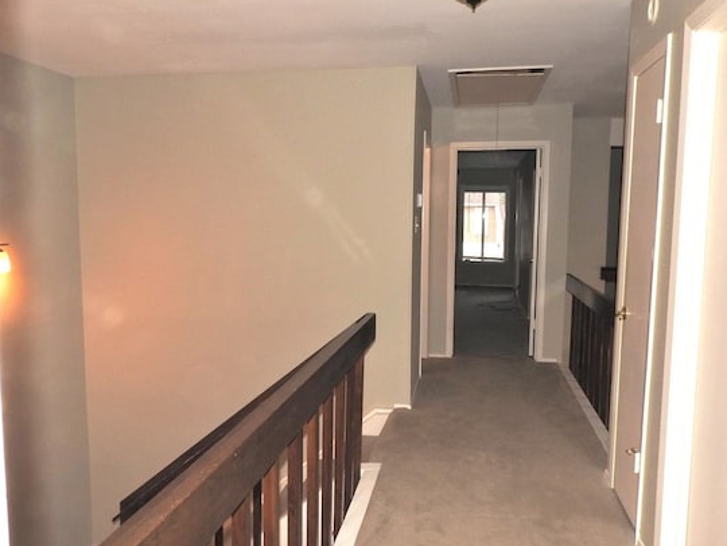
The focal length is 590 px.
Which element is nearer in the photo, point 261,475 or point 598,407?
point 261,475

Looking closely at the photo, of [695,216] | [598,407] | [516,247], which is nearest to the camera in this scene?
[695,216]

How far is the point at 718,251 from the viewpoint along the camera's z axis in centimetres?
196

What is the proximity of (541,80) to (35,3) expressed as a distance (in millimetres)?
3230

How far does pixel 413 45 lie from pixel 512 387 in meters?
2.65

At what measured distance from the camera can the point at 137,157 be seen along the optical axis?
14.6ft

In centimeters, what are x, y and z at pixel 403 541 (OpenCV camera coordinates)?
(17, 113, 246)

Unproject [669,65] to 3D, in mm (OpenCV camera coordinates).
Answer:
(1157, -783, 2223)

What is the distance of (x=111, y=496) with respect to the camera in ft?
15.3

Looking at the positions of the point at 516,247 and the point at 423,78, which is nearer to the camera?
the point at 423,78

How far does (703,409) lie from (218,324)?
3.33 meters

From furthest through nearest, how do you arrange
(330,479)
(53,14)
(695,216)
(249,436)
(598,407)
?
(598,407) > (53,14) > (330,479) > (695,216) > (249,436)

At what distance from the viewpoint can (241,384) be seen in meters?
4.45

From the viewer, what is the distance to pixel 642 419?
242cm

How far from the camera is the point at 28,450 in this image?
406 cm

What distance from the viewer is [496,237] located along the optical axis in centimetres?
1148

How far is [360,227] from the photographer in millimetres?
4180

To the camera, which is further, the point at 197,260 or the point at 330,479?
the point at 197,260

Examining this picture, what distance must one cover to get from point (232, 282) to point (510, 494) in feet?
8.25

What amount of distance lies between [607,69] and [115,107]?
11.7 ft

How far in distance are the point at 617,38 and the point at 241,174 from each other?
8.54ft

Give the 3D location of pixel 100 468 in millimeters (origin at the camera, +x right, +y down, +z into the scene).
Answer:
(-2084, 1547, 4660)

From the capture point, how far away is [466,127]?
5.49 m
